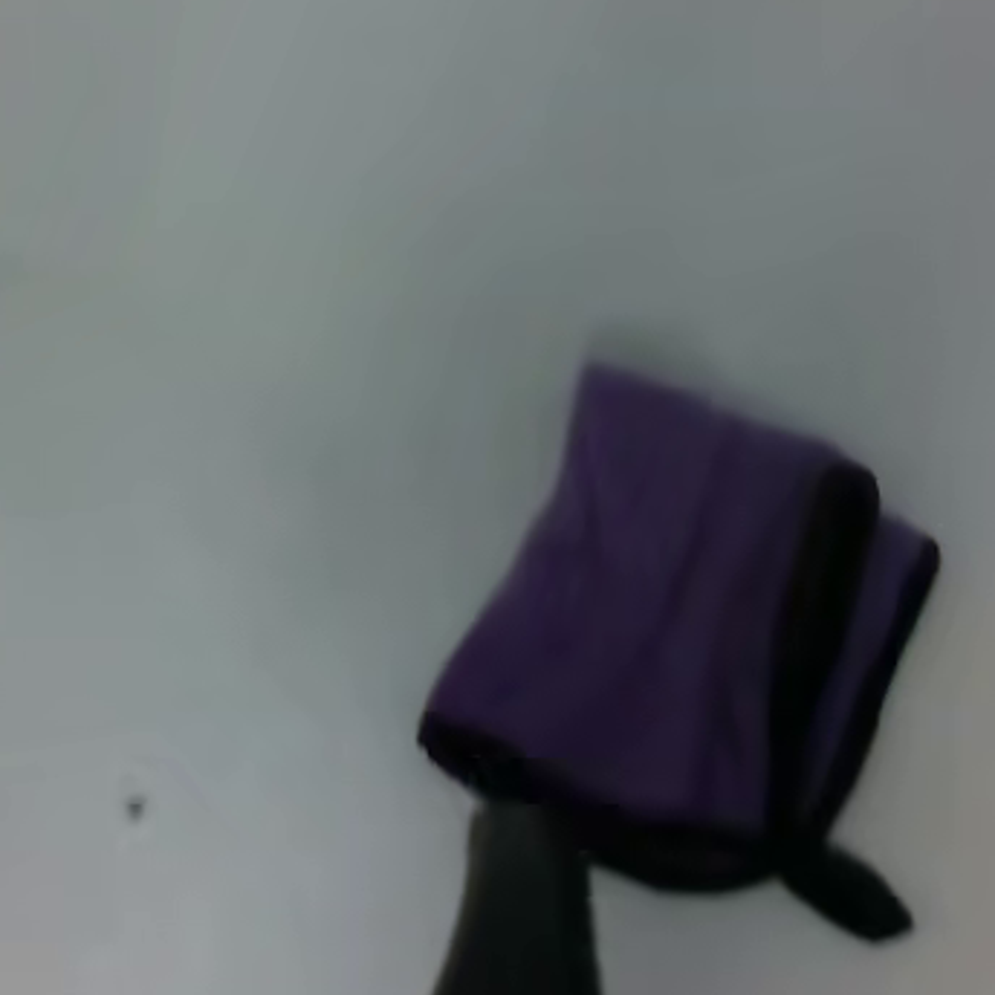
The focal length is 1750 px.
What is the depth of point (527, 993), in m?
0.097
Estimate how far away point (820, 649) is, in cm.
43.6
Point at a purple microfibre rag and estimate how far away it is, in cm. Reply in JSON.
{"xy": [672, 678], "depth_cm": 43.6}
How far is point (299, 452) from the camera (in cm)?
44.0
